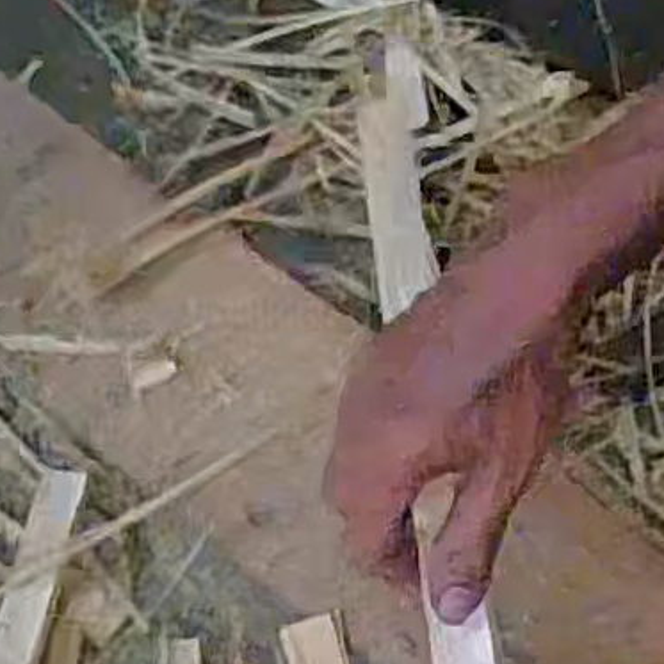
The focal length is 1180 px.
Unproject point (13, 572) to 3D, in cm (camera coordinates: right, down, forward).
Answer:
(-14.0, 10.7, 53.2)

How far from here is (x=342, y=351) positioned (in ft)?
1.798

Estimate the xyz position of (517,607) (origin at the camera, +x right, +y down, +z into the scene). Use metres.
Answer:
(0.076, 0.113, 0.476)

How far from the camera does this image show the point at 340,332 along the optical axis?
558 millimetres

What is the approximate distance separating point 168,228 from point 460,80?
18.8 centimetres

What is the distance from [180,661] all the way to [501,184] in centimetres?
28.4

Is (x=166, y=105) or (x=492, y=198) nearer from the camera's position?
(x=492, y=198)

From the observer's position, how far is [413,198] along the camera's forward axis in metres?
0.608

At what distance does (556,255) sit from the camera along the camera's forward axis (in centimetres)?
59.6

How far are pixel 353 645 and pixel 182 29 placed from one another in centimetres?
40.0

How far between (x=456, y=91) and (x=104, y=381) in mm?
252

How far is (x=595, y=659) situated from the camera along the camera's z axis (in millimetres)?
459

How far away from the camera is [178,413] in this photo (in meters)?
0.533

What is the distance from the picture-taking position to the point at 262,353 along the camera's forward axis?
0.548 m

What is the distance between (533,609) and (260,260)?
216 millimetres

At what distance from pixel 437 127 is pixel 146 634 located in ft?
0.965

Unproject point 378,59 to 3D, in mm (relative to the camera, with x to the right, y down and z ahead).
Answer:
(27, -153, 676)

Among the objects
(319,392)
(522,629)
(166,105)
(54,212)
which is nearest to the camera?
(522,629)

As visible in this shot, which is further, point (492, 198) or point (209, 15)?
point (209, 15)

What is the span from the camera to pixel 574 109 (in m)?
0.629

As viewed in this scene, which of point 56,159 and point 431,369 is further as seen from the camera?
point 56,159

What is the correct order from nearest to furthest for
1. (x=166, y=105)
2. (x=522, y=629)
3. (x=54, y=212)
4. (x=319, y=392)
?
(x=522, y=629)
(x=319, y=392)
(x=54, y=212)
(x=166, y=105)

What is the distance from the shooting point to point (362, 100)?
0.663 meters
